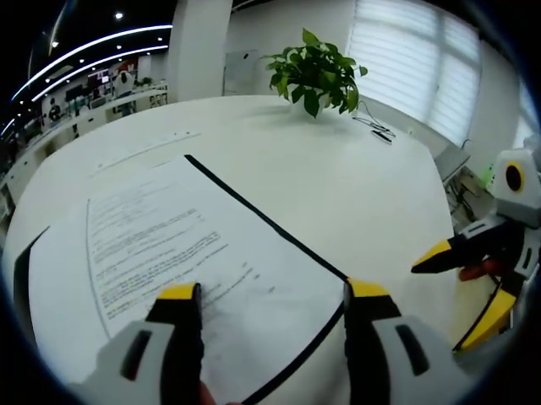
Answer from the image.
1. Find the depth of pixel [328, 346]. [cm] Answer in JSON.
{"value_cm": 9.8}
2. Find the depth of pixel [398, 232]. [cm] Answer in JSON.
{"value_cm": 20.3}
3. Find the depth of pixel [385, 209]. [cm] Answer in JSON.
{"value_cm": 24.0}
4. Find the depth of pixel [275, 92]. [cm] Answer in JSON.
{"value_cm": 239.7}
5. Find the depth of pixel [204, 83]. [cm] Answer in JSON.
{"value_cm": 212.8}
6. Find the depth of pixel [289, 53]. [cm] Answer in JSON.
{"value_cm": 48.2}
